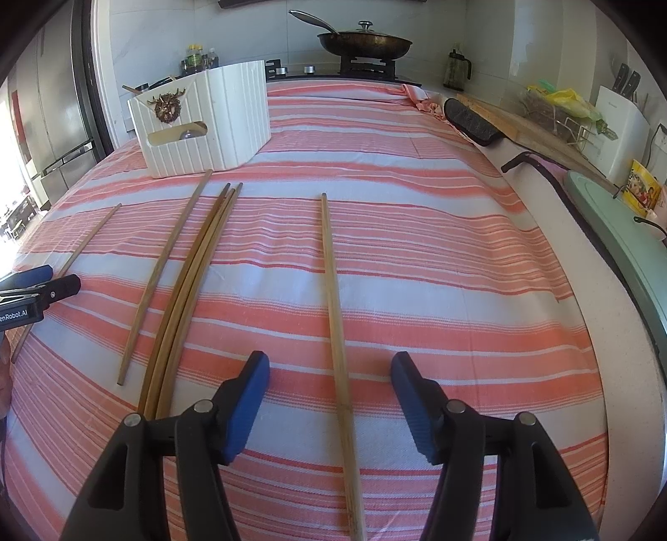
For this image, determine the depth of point (160, 308). Give it in millimeters.
135
Report the depth value at point (392, 343). Give it in millimeters.
124
distance camera point (494, 435)
Give it in millimeters.
58
What depth would a depth sensor at the camera report for point (490, 403)? Give it in millimeters.
98
